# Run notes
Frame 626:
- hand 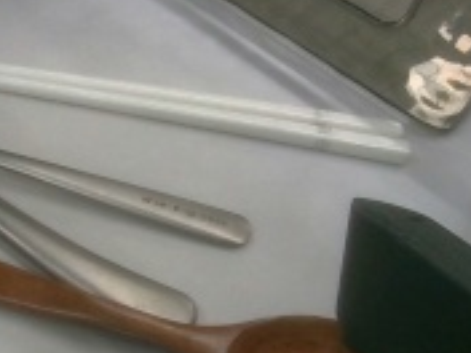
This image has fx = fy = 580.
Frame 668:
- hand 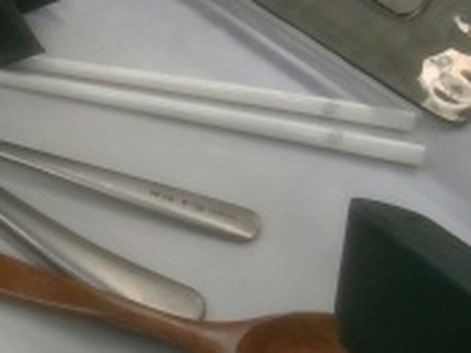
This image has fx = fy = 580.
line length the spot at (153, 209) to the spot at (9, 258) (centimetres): 5.1
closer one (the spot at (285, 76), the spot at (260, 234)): spot at (260, 234)
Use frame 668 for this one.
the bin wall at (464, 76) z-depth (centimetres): 22.8
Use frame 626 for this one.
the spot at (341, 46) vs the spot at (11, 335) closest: spot at (11, 335)
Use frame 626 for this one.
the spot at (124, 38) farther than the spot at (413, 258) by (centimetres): 16.5
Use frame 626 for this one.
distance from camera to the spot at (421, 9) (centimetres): 21.9
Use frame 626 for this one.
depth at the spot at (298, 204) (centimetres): 21.6
